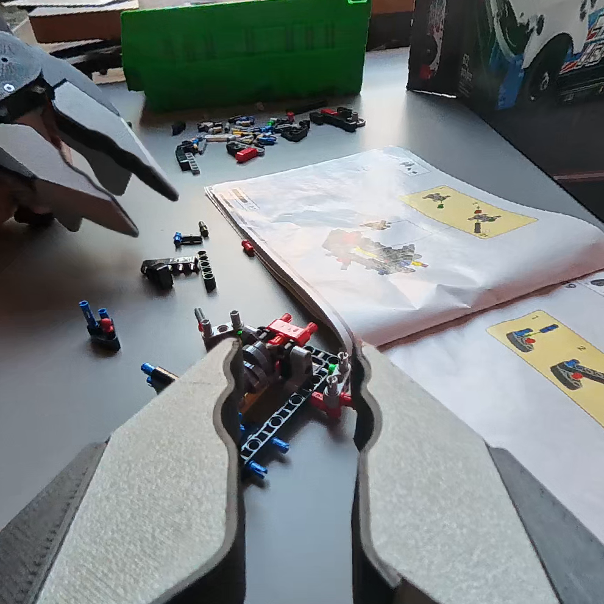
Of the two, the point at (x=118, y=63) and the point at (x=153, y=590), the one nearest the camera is the point at (x=153, y=590).
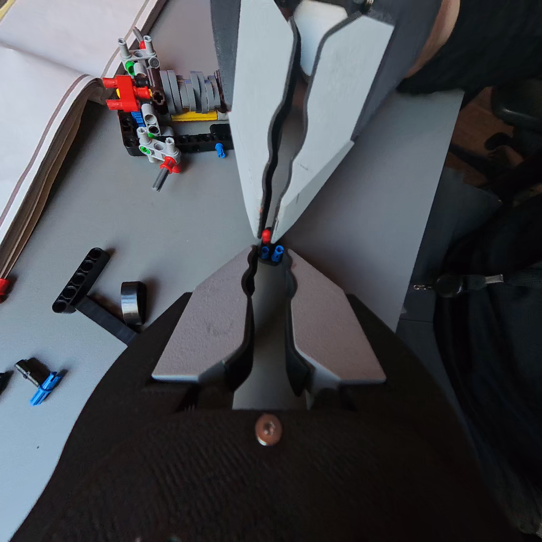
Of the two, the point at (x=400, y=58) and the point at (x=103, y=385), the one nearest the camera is the point at (x=103, y=385).
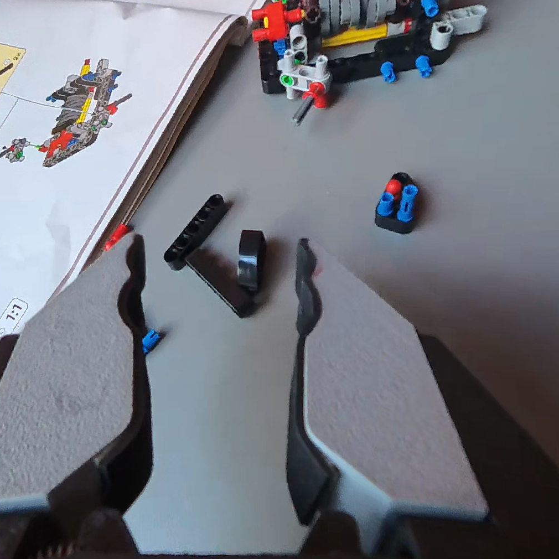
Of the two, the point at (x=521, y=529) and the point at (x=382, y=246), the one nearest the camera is the point at (x=521, y=529).
